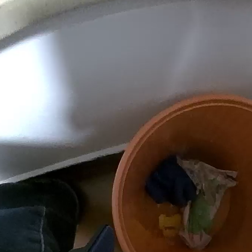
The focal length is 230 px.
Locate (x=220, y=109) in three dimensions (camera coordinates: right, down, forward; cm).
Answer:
(11.0, -2.1, 25.6)

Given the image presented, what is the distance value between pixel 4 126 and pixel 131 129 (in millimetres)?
184

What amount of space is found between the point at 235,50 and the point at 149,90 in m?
0.10

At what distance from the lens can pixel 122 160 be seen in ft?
0.75

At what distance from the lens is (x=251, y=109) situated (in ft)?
0.78

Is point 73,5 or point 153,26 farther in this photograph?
point 153,26

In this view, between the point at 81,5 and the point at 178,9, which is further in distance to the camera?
the point at 178,9

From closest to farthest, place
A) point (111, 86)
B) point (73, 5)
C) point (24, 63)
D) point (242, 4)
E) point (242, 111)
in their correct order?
point (73, 5), point (242, 4), point (24, 63), point (111, 86), point (242, 111)

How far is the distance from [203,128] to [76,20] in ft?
0.81

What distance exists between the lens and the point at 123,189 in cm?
22.2

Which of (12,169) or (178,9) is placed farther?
(12,169)

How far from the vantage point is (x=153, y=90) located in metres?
0.24

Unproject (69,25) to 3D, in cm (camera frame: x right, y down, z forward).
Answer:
(-3.8, -6.2, 13.0)

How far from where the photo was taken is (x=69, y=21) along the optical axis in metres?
0.13

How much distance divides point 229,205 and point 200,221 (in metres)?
0.07

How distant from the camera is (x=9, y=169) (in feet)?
1.16

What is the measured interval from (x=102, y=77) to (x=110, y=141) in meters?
0.18

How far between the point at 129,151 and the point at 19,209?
0.488 ft

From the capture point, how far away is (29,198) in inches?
12.44

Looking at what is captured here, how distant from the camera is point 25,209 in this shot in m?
0.24

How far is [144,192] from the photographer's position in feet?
1.30

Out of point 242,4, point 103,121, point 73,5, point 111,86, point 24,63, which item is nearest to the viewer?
point 73,5

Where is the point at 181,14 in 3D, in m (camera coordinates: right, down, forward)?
(0.032, -0.076, 0.139)
